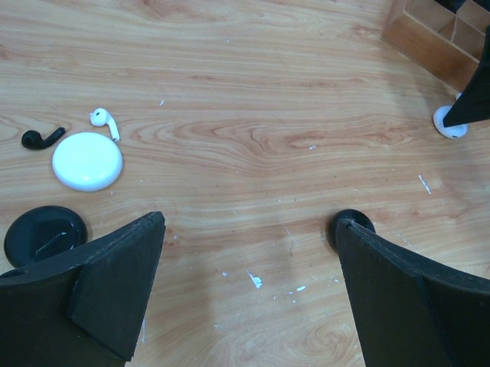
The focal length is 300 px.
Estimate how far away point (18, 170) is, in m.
0.229
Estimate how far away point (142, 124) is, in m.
0.278
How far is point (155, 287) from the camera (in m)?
0.227
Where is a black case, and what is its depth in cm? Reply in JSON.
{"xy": [44, 233], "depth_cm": 20.0}
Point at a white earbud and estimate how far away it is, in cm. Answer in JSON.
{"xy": [103, 121], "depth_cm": 25.9}
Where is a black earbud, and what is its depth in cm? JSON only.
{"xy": [40, 138], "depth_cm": 23.4}
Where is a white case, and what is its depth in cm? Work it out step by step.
Pixel: (86, 160)
Edges: (86, 132), (86, 191)
Apparent span = 191 − 132 = 59 px
Physical span ≈ 4.8 cm
Distance from the camera = focal length × physical span / apparent span = 300 × 4.8 / 59 = 24.4 cm
